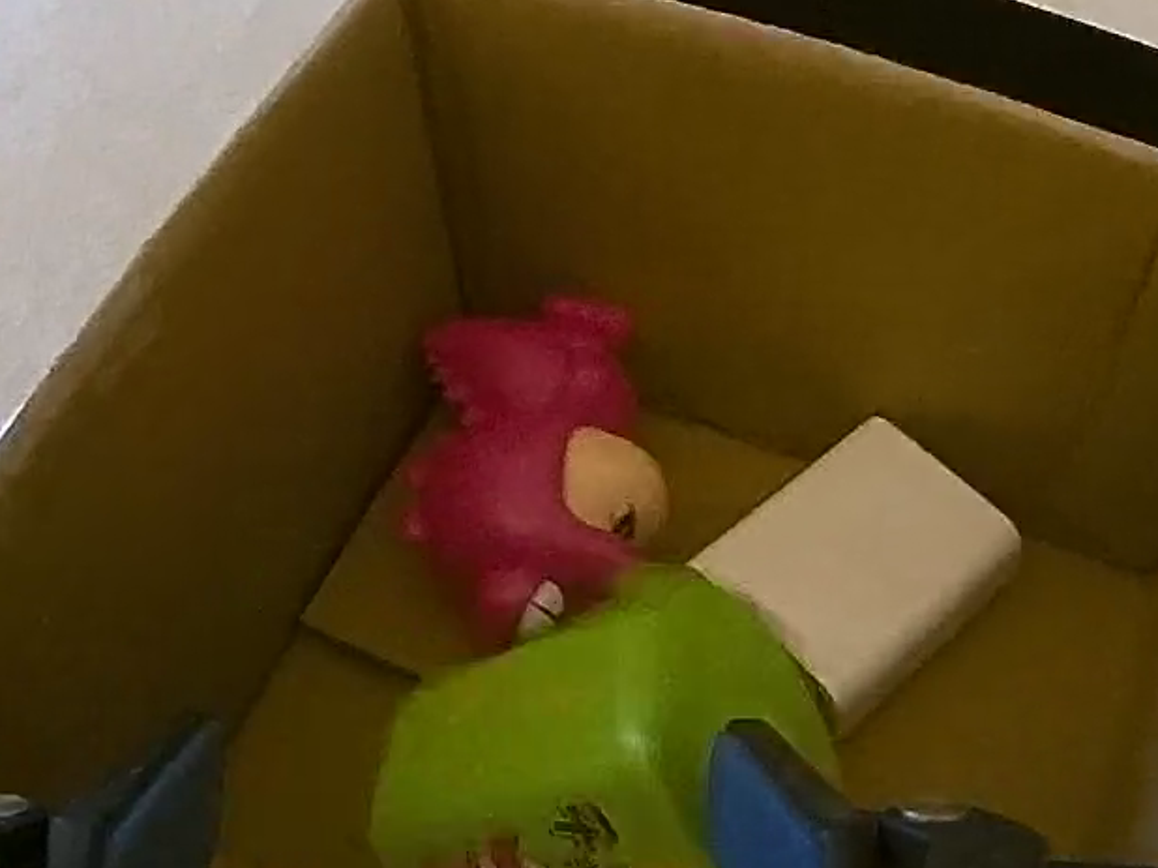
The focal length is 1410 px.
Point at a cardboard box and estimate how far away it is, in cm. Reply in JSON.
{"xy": [1125, 334], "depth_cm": 18.5}
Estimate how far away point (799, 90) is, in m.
0.184
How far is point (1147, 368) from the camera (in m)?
0.187
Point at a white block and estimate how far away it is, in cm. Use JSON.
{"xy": [874, 555], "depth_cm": 21.0}
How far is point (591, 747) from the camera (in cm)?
15.1
